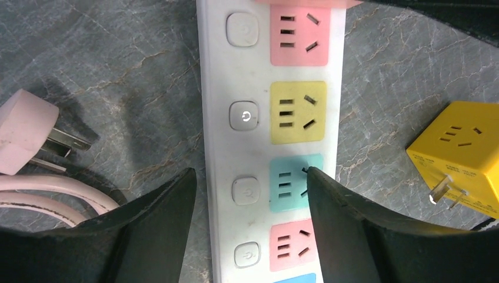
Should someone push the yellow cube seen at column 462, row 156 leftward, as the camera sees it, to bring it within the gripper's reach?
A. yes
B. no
A.
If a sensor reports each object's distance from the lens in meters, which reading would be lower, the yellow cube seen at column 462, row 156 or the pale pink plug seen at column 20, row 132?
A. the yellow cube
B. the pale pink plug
B.
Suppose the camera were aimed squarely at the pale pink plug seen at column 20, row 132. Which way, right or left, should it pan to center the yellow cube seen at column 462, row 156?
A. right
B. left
A.
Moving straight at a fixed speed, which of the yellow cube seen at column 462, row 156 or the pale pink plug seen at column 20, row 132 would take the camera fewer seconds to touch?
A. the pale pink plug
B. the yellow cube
A.
